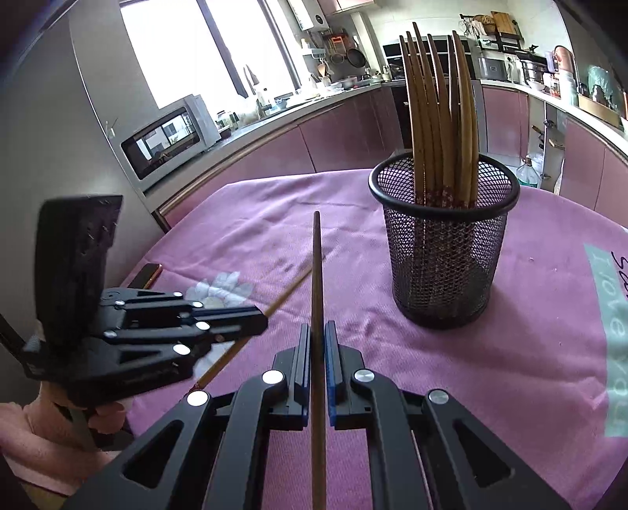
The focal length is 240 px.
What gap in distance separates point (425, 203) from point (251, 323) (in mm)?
145

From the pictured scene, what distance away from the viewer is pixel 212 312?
162 millimetres

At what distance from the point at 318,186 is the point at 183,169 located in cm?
53.3

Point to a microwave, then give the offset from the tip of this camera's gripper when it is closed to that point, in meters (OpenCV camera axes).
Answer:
(169, 137), offset (-0.522, -0.513, 0.515)

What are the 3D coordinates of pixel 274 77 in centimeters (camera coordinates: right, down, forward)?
(-36.0, -172.3, 159.8)

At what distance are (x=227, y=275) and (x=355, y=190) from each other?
0.648 feet

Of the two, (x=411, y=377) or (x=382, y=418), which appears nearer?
(x=382, y=418)

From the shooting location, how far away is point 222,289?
0.841 feet

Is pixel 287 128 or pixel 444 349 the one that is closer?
pixel 444 349

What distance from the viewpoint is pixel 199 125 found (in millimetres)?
698

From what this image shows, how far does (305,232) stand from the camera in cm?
28.3

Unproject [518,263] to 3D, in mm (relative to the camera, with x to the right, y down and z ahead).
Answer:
(179, -7, 156)

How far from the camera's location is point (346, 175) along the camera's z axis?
0.335 meters

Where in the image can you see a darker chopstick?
(316, 267)

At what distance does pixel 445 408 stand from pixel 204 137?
3.233ft

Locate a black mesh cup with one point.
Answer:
(444,251)

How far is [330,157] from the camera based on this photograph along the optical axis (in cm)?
120.1

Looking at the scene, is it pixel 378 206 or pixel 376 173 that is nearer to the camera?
pixel 376 173

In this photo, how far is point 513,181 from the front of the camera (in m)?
0.090

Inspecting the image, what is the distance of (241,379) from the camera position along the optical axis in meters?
0.169
